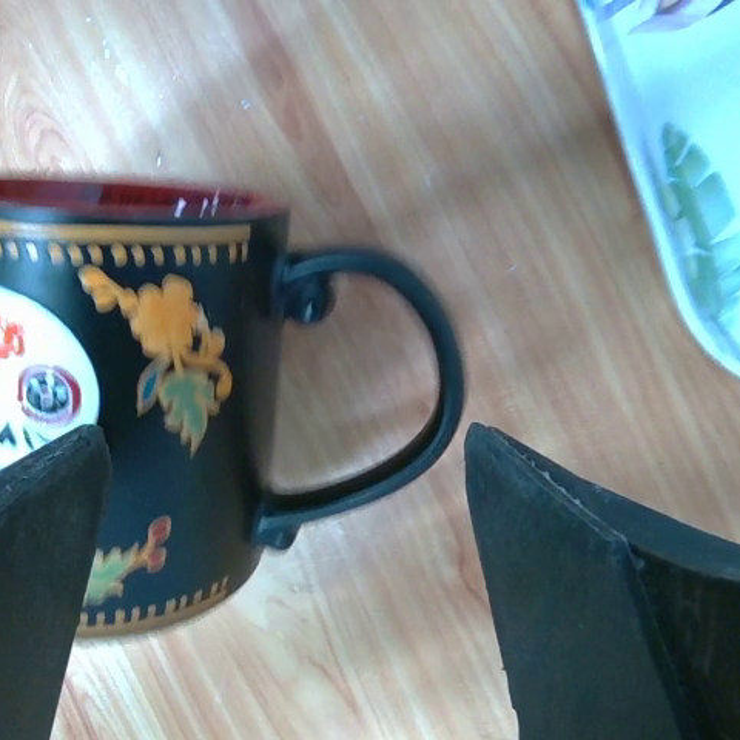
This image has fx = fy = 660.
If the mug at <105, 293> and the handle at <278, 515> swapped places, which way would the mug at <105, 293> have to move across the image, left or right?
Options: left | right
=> right
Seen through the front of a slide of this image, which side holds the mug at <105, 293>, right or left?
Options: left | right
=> left
